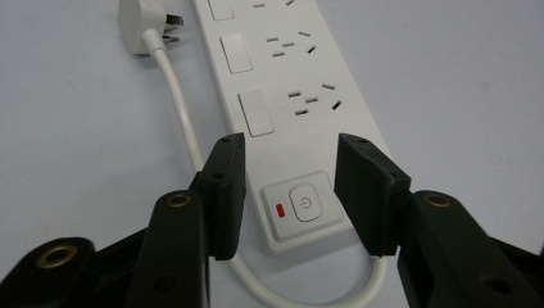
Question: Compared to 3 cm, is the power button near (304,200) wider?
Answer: no

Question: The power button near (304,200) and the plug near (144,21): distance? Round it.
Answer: 14 cm

